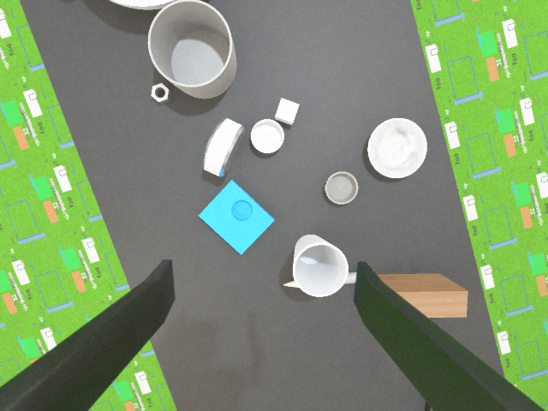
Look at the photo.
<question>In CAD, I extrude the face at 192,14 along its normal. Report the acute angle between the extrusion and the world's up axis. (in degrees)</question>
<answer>89</answer>
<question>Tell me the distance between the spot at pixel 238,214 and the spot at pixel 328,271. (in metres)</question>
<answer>0.174</answer>
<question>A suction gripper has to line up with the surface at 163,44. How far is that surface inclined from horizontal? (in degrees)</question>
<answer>88</answer>
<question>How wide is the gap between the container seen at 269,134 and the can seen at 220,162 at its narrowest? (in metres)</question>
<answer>0.010</answer>
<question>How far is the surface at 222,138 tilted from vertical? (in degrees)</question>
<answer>74</answer>
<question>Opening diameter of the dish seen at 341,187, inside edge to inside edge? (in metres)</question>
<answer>0.047</answer>
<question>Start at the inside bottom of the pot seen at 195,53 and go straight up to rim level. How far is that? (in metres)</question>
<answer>0.085</answer>
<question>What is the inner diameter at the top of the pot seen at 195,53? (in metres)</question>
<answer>0.107</answer>
